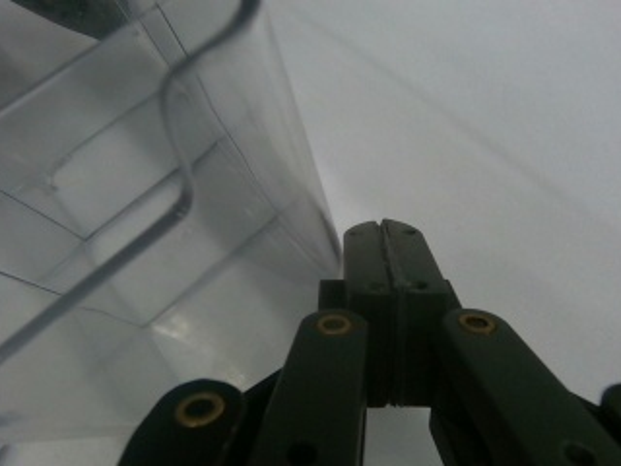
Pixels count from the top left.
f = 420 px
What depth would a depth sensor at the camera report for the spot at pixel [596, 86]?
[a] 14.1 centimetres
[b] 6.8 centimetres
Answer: [a]
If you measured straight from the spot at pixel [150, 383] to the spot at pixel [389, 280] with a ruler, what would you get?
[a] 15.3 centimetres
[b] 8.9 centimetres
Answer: [b]
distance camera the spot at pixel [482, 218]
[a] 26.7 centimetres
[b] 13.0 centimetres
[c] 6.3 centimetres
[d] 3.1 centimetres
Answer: [b]
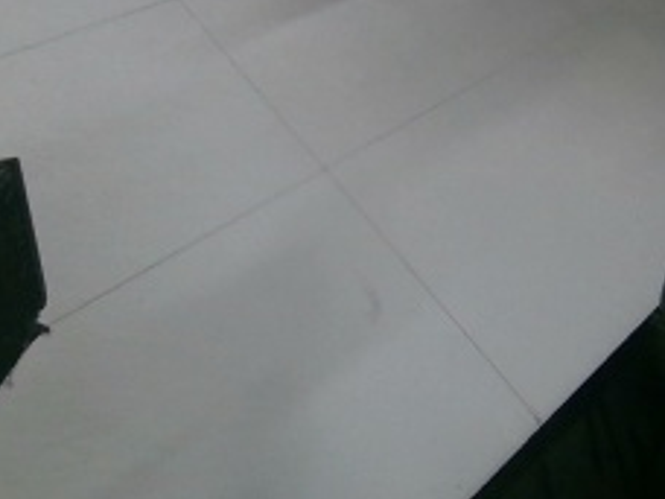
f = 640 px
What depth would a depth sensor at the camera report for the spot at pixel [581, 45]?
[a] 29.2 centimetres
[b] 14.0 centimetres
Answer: [a]
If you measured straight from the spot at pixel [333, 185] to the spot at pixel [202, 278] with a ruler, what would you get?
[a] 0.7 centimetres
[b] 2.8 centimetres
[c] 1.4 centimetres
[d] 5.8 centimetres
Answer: [d]
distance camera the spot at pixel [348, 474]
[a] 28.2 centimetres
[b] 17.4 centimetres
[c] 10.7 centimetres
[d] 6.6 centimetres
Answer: [b]
